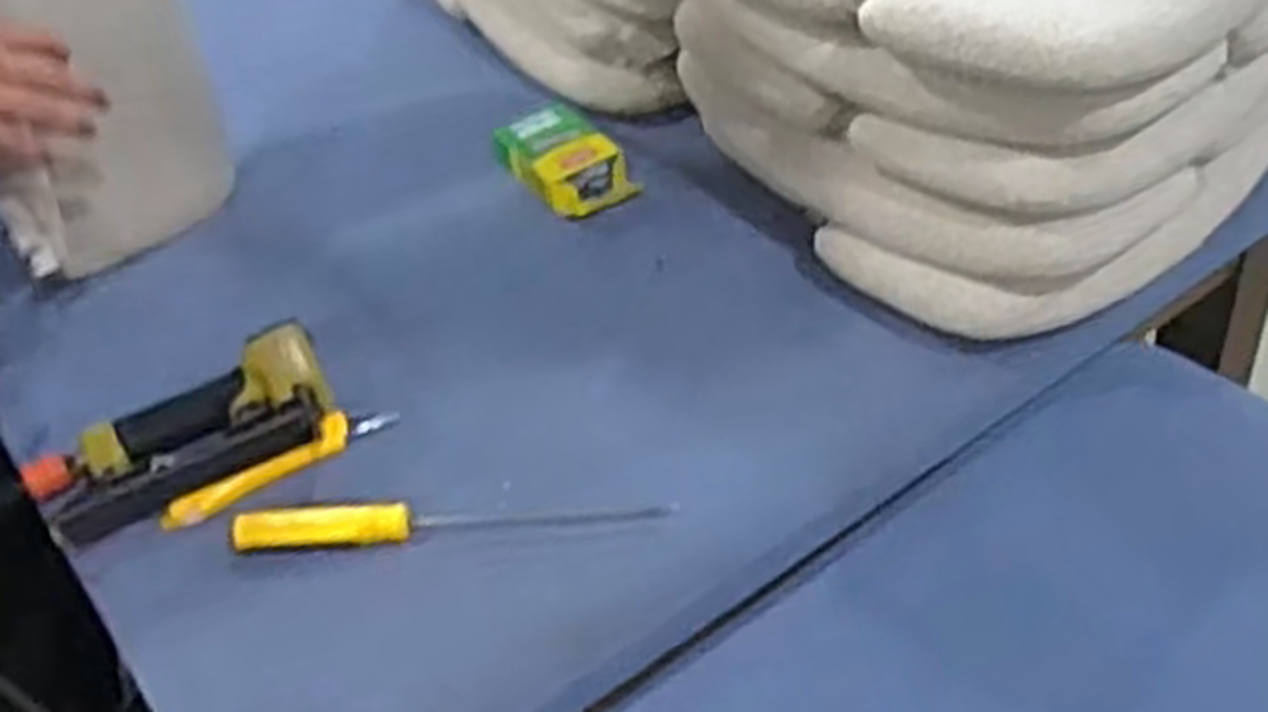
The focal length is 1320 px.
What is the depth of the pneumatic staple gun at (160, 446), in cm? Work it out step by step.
Endpoints: (47, 522), (321, 367)
Physical size: about 22.9 cm
Size in pixels = sqrt((321 - 47)^2 + (522 - 367)^2) = 315 px
Depth = focal length * physical size / size in pixels = 1320 * 22.9 / 315 = 96.0 cm
